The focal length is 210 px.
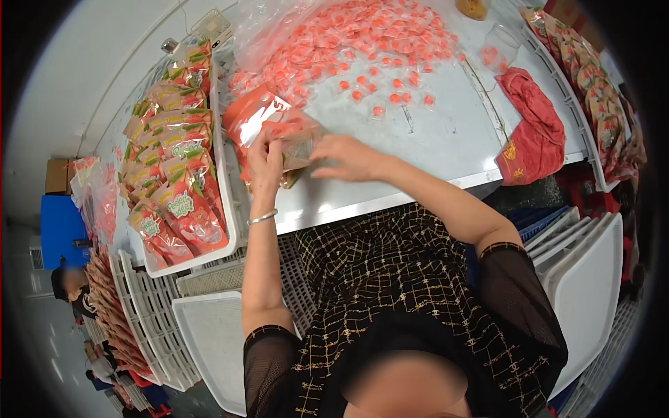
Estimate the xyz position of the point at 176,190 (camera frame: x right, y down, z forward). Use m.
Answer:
(-0.372, -0.063, 0.433)

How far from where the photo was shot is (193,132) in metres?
0.410

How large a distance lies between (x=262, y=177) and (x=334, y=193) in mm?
182

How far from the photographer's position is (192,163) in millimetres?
433

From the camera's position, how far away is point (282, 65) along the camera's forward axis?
1.384ft

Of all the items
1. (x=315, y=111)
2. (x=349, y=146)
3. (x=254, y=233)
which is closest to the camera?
(x=349, y=146)

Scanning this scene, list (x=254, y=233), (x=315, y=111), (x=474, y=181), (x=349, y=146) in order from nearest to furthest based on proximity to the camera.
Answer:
(x=349, y=146) < (x=254, y=233) < (x=474, y=181) < (x=315, y=111)

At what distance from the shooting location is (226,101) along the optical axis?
21.71 inches

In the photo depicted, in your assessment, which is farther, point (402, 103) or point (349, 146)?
point (402, 103)

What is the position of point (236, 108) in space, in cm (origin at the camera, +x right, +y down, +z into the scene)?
(-23.7, -28.4, 48.1)

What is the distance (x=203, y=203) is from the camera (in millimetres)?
447

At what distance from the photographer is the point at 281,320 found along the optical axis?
1.032ft

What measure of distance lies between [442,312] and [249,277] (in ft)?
0.941

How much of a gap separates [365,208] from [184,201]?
1.374ft

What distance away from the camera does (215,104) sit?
1.543 ft

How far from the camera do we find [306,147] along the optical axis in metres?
0.413

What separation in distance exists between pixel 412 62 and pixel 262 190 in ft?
1.505

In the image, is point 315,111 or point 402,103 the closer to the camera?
point 402,103

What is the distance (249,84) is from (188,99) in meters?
0.175

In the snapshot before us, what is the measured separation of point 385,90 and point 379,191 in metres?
0.240

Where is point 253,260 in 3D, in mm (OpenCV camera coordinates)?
(-117, 72, 329)

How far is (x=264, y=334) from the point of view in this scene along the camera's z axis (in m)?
0.260
